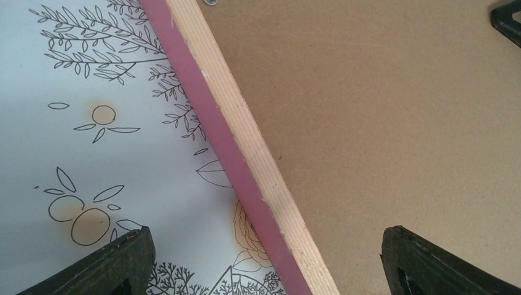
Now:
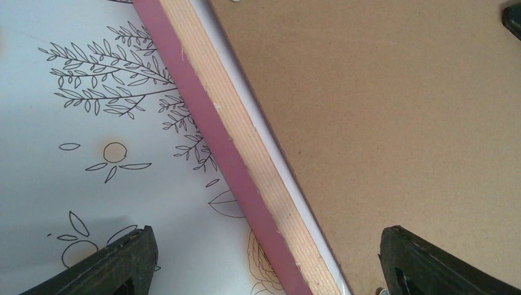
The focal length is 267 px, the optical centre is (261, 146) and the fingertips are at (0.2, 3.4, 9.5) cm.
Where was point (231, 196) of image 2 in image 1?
[219, 166]
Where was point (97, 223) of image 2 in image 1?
[85, 180]
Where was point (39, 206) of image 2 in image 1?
[27, 160]
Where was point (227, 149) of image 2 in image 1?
[215, 118]
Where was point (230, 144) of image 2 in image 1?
[217, 111]
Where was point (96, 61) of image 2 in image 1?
[87, 26]
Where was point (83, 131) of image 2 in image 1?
[73, 92]
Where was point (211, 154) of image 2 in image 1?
[200, 124]
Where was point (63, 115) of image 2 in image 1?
[53, 75]
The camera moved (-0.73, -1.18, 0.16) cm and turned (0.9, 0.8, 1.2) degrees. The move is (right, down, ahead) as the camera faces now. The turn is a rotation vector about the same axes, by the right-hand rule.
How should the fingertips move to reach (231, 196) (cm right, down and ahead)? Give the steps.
Match in image 1: (219, 166)
Lens distortion: small
With the camera's turn undone = (219, 166) rotated by (-0.9, -0.8, -1.2) degrees = (216, 171)
Parallax in y = 171 − 196 = -25 px
Pixels from centre = 171 − 146 = 25 px
Depth = (focal length × move down − pixels from centre × move ahead) / parallax = (267 × (-1.18) − 25 × 0.16) / (-25) = (-315.06 − 4) / (-25) = -319.06 / (-25) = 12.8 cm
Right of the camera = (x − centre x) × depth / focal length = (231 − 261) × 12.8 / 267 = -1.4 cm
Down from the camera = (y − centre y) × depth / focal length = (196 − 146) × 12.8 / 267 = 2.4 cm
Offset = (right, down, depth) − fingertips = (-1.4, 2.4, 12.8) − (0.2, 3.4, 9.5) = (-1.6, -1.0, 3.3) cm
If I closed now, would that point be between the fingertips? no
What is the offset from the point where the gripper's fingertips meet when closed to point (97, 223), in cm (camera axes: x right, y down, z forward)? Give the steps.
Match in image 1: (85, 180)
Lens distortion: small
With the camera's turn undone = (85, 180) rotated by (-0.9, -0.8, -1.2) degrees = (80, 188)
Parallax in y = 188 − 223 = -35 px
Pixels from centre = 188 − 146 = 42 px
Depth = (focal length × move down − pixels from centre × move ahead) / parallax = (267 × (-1.18) − 42 × 0.16) / (-35) = (-315.06 − 6.72) / (-35) = -321.78 / (-35) = 9.2 cm
Right of the camera = (x − centre x) × depth / focal length = (97 − 261) × 9.2 / 267 = -5.7 cm
Down from the camera = (y − centre y) × depth / focal length = (223 − 146) × 9.2 / 267 = 2.7 cm
Offset = (right, down, depth) − fingertips = (-5.7, 2.7, 9.2) − (0.2, 3.4, 9.5) = (-5.9, -0.7, -0.3) cm
If I closed now, would that point be between the fingertips? no
